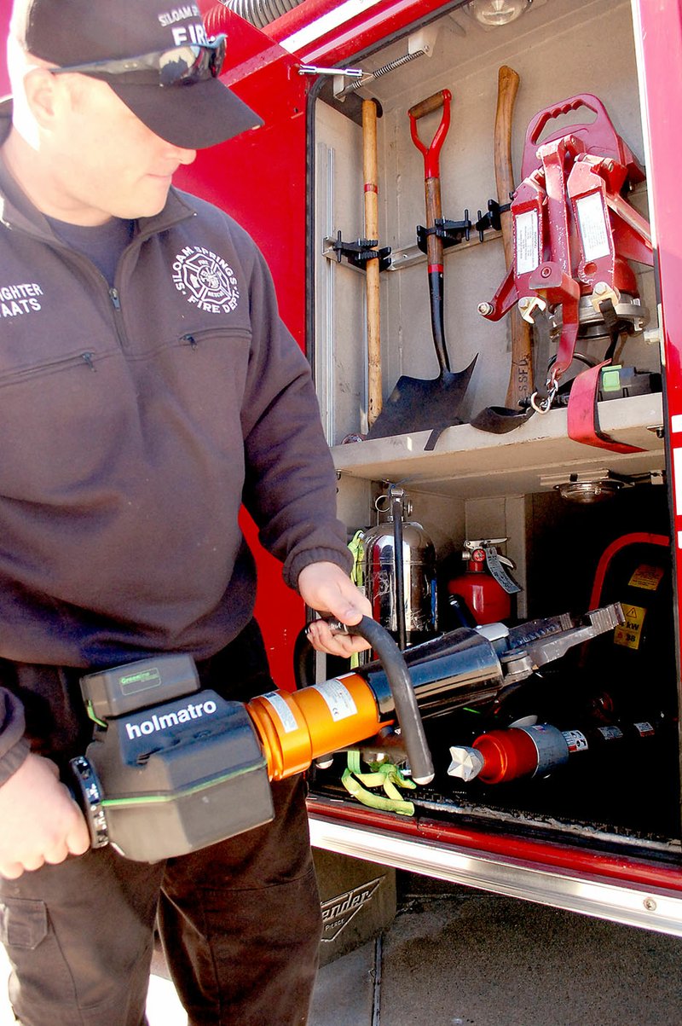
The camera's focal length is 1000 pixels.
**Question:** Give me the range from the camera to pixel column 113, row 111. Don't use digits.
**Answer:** four feet

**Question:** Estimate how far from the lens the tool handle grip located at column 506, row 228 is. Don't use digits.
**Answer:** eight feet

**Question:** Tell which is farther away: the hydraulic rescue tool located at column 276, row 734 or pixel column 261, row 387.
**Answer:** pixel column 261, row 387

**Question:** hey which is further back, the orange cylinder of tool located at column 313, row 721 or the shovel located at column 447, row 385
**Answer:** the shovel

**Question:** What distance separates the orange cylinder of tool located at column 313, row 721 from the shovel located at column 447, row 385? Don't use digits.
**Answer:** four feet

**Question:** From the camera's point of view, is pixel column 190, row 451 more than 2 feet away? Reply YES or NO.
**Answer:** YES

